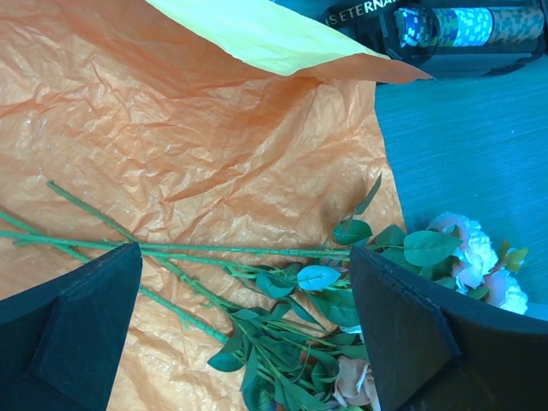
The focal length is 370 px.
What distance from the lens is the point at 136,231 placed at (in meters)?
0.328

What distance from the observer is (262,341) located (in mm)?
328

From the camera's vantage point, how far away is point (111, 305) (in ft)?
0.372

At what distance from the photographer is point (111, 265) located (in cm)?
11.4

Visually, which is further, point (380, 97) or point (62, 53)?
point (380, 97)

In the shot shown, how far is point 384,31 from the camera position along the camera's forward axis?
0.375 meters

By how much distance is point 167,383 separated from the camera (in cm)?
31.7

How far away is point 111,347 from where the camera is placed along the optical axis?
11.4 centimetres

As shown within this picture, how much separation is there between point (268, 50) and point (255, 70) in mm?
122

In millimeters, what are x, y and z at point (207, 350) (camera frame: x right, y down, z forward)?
(-61, 132, 334)

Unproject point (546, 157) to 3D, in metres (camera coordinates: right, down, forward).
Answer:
(0.342, -0.060, 0.484)

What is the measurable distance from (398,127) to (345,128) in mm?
71

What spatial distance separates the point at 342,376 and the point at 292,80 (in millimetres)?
280

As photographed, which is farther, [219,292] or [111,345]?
[219,292]

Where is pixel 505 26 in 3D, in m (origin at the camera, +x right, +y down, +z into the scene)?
(0.243, -0.189, 0.403)

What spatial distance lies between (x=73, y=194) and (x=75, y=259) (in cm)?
5.8

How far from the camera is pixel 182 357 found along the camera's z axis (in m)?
0.325

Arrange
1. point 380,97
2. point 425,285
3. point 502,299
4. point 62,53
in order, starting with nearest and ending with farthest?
point 425,285
point 62,53
point 502,299
point 380,97

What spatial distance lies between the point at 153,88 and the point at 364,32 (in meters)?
0.222

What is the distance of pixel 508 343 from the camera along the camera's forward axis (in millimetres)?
60

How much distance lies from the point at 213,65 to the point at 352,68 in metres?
0.145

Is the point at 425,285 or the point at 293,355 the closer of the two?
the point at 425,285

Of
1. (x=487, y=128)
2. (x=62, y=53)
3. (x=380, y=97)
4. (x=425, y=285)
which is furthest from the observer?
(x=487, y=128)
